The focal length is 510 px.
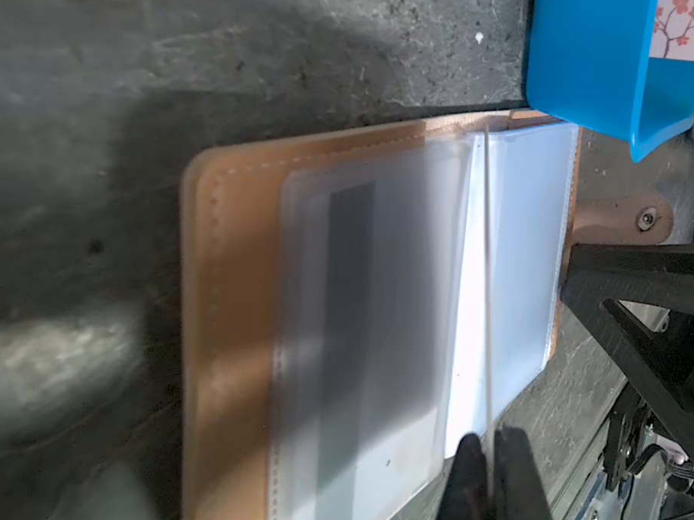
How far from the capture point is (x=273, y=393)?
0.107 m

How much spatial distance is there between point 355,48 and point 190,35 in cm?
3.3

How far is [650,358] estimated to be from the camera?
18.4cm

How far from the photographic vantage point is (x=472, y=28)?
126 mm

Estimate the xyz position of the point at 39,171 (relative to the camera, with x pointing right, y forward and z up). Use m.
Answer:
(-0.037, 0.077, 0.011)

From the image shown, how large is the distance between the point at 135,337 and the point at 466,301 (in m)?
0.086

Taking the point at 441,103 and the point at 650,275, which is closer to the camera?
the point at 441,103

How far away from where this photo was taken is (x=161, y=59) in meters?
0.081

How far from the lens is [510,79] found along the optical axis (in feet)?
0.479

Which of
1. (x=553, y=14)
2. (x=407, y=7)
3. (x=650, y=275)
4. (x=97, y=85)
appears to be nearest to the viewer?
(x=97, y=85)

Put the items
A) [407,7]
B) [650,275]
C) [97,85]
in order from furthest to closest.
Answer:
[650,275] → [407,7] → [97,85]

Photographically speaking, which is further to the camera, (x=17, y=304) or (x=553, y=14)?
(x=553, y=14)

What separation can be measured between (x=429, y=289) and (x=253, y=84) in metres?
0.066

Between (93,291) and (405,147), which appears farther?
(405,147)

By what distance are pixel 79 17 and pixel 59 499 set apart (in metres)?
0.064

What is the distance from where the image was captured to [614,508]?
42.6 centimetres

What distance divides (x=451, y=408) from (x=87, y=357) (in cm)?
10.0

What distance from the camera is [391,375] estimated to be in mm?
132

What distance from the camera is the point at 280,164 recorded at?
93 mm

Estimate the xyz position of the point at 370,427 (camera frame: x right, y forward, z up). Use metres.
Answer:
(0.007, 0.132, -0.037)

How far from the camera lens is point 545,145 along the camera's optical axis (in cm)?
15.7

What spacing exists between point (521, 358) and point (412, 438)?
0.193 ft

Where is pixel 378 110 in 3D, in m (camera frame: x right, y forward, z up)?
(0.007, 0.112, 0.031)
